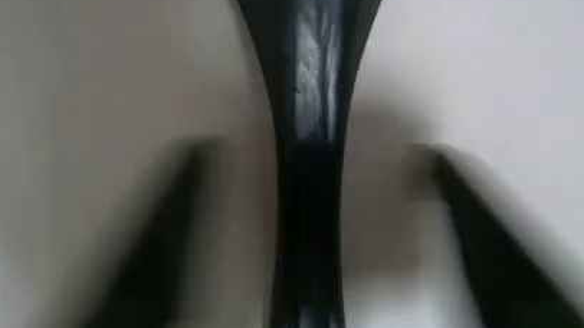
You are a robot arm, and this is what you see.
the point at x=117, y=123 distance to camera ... 122 millimetres
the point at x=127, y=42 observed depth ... 120 millimetres
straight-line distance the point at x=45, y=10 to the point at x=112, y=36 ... 18 millimetres
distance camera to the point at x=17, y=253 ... 123 millimetres
